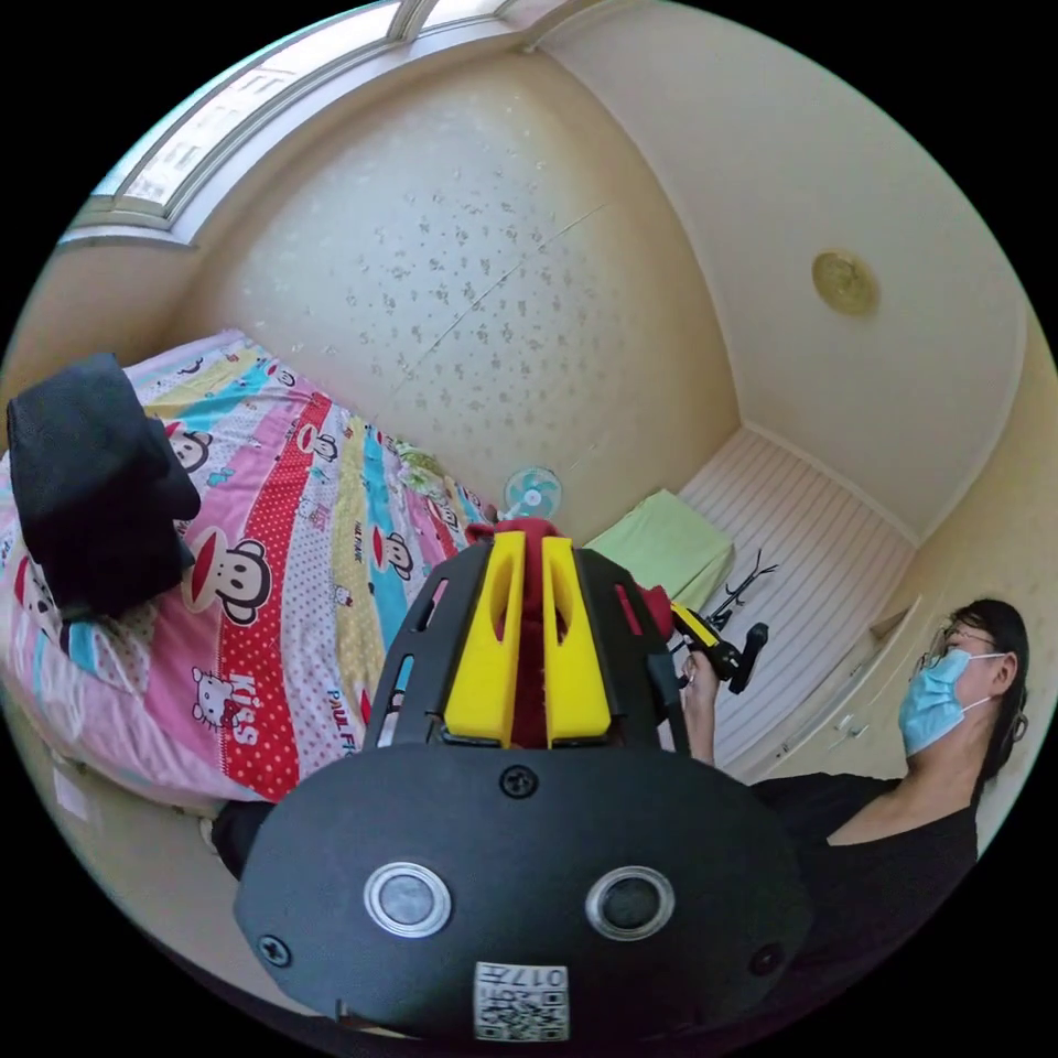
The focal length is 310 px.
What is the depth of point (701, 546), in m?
2.10
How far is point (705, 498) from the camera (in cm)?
245.9
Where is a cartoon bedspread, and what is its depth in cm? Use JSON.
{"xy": [310, 546], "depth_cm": 54.9}
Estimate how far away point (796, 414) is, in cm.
182.9
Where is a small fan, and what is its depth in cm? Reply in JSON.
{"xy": [535, 490], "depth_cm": 172.7}
